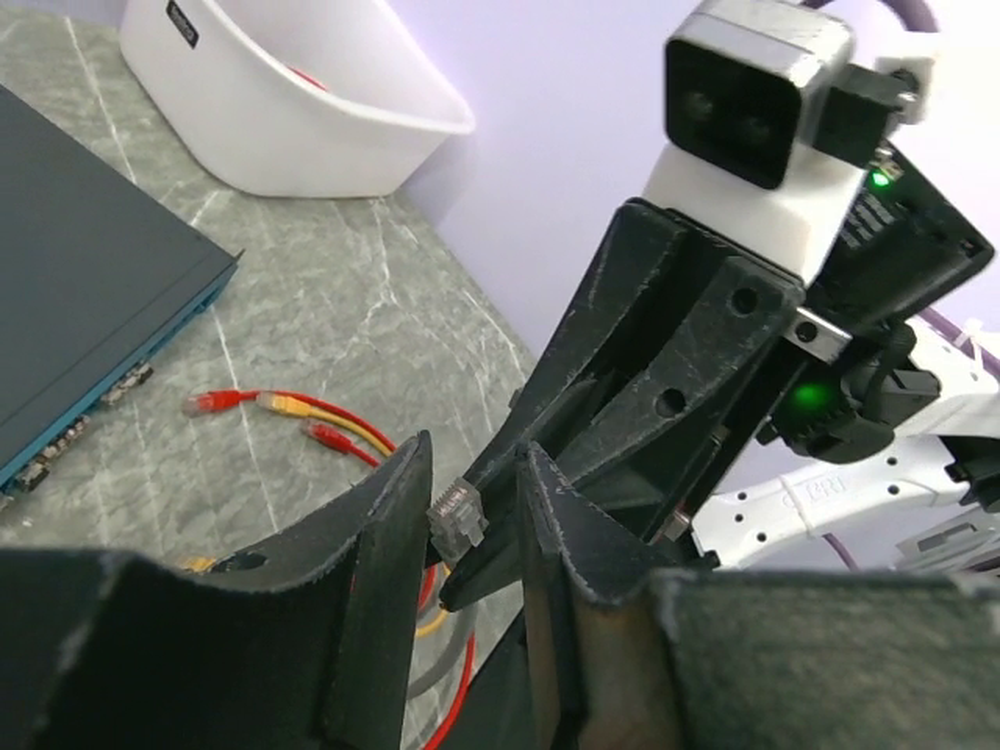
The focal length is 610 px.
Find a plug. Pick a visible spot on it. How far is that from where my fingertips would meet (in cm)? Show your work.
Where the fingertips would meet: pixel (473, 451), depth: about 14.9 cm
Plug: pixel (457, 517), depth: about 15.0 cm
Ahead = object depth - fingertip depth = 15.0 - 14.9 = 0.1 cm
Right of the fingertips: about -0.4 cm
Down from the fingertips: about 1.6 cm
Straight-line distance = sqrt(ahead^2 + right^2 + down^2) = sqrt(0.1^2 + (-0.4)^2 + 1.6^2) = 1.7 cm
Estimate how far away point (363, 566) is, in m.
0.079
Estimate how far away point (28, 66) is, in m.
0.514
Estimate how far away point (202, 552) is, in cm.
38.1
